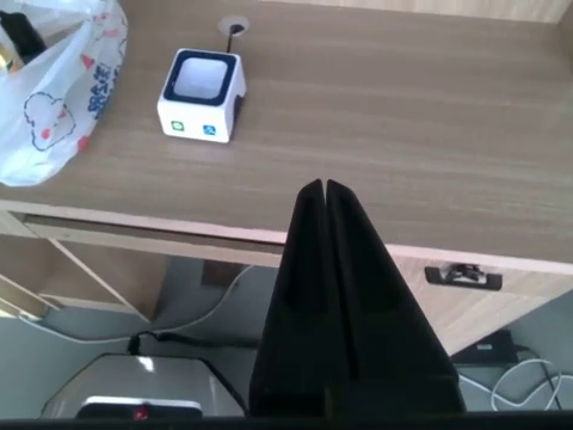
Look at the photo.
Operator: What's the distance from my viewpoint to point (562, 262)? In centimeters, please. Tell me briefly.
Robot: The distance from the camera to point (562, 262) is 46.4 cm.
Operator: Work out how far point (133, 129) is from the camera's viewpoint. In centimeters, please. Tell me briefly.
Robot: The z-distance from the camera to point (133, 129) is 56.3 cm.
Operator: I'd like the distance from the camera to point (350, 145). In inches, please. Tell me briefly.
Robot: The camera is separated from point (350, 145) by 21.5 in.
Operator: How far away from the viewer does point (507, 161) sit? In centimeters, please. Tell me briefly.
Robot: From the viewpoint of this photo, point (507, 161) is 53.5 cm away.
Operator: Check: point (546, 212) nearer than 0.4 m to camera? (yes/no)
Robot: No
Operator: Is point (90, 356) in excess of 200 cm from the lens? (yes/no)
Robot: No
